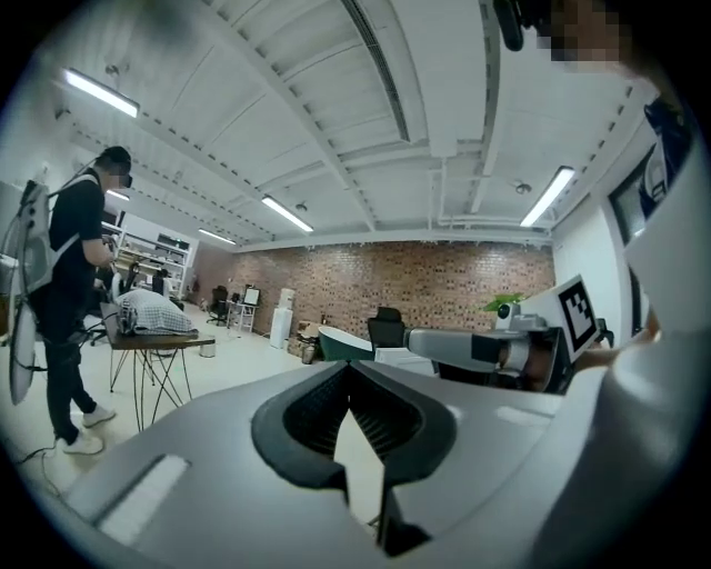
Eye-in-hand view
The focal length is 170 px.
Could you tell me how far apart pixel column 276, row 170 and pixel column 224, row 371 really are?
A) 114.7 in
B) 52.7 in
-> A) 114.7 in
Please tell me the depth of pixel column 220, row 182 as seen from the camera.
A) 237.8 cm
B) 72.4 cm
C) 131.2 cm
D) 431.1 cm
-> A) 237.8 cm
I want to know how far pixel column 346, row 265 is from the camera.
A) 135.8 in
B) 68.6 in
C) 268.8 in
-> A) 135.8 in
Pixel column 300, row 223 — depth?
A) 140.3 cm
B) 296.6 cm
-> B) 296.6 cm
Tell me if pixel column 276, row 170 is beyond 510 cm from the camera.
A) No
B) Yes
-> A) No
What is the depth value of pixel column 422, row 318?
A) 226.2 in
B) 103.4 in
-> B) 103.4 in
